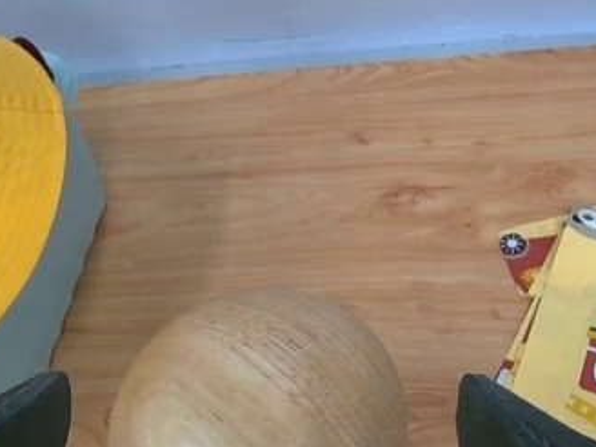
How far back from the lens is the surface at (60, 327), in centimeters?
=> 55.7
What is the distance between the camera and the surface at (317, 407), in centimeters?
=> 26.0
Give me the direct distance from the surface at (6, 331) to the surface at (193, 160). (in centimeters)
=> 24.2
Distance of the surface at (9, 55) relative to the surface at (295, 233), in centimeters?
=> 25.3
Tell me if the surface at (397, 266) is farther away than the surface at (6, 331).
=> Yes.
Along the viewing direction, how far away is the surface at (9, 55), in centimeters?
=> 42.6
Estimate how far from the lens the surface at (193, 160) is. (in centimeters)
=> 63.6
